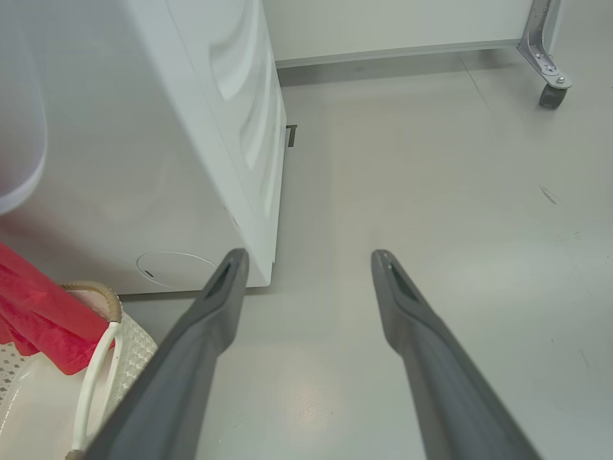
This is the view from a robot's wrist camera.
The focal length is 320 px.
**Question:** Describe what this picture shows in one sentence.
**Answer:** Two grey gripper fingers reach over a pale floor beside a white front-loading appliance, with a red cloth in a light-coloured basket at the lower left.

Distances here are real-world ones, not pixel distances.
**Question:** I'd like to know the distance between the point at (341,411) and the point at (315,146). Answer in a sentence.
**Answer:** The 3D distance between the point at (341,411) and the point at (315,146) comes to 48.2 centimetres.

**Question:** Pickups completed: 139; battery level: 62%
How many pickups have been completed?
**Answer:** 139 pickups

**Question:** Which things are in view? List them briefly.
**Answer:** White appliance, basket, red cloth, gripper fingers, metal leg with a dark foot, floor

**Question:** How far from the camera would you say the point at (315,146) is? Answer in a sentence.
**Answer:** The picture puts the point at (315,146) at a depth of 65.1 centimetres.

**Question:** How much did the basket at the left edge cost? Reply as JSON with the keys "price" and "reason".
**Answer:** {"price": null, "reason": "can't tell the price from a photo"}

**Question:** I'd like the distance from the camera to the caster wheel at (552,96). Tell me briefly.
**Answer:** The depth at the caster wheel at (552,96) is 61.7 centimetres.

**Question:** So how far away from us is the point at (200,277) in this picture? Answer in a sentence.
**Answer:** Looking through the camera, the point at (200,277) is about 41.1 centimetres away.

